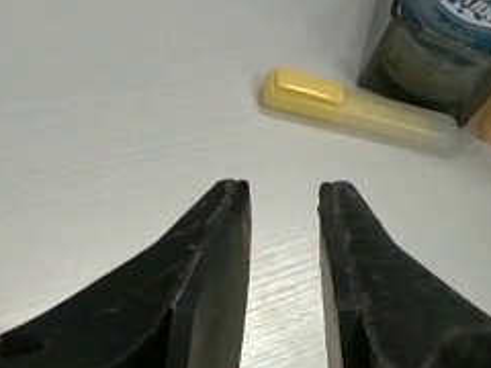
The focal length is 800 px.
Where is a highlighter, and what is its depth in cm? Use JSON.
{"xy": [291, 90], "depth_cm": 44.4}
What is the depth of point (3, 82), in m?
0.401
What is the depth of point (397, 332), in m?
0.077
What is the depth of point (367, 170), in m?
0.445
